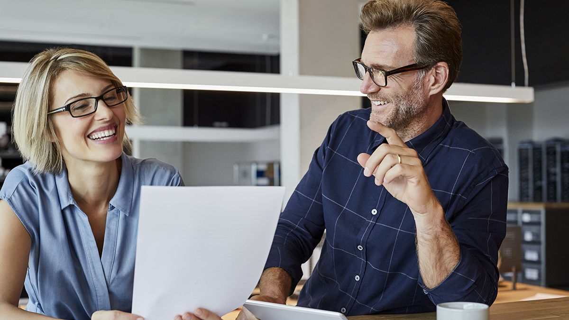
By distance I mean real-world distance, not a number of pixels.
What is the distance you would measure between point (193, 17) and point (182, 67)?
1.57m

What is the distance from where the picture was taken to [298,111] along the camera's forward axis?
4.35 metres

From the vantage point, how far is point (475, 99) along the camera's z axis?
112 inches

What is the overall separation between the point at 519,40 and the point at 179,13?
11.0 feet

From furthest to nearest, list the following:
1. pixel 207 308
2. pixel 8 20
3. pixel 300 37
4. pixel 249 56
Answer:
pixel 249 56 → pixel 8 20 → pixel 300 37 → pixel 207 308

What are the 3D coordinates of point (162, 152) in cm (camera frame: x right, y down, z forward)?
(-164, -10, 736)

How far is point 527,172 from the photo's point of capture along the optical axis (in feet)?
24.3

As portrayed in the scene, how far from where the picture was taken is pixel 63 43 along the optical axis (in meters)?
6.80

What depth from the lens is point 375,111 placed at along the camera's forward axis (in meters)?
1.39

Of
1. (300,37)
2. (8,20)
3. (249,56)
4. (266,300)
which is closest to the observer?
(266,300)

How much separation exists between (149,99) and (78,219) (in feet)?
19.9

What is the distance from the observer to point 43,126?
1.32 m

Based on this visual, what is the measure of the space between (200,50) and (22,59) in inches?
85.6

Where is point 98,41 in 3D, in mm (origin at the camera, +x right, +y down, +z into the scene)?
(-2272, -1441, 6684)

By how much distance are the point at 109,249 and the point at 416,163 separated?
2.49 feet

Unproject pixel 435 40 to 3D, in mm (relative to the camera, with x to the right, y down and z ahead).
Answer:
(384, -305, 1394)

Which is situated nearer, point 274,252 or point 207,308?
point 207,308

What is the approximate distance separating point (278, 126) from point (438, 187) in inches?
240

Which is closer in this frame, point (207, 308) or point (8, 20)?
point (207, 308)

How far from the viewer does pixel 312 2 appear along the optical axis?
4359 millimetres

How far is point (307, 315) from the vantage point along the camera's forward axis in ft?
3.34

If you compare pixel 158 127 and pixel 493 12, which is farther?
pixel 158 127

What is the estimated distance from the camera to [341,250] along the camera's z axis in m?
1.44
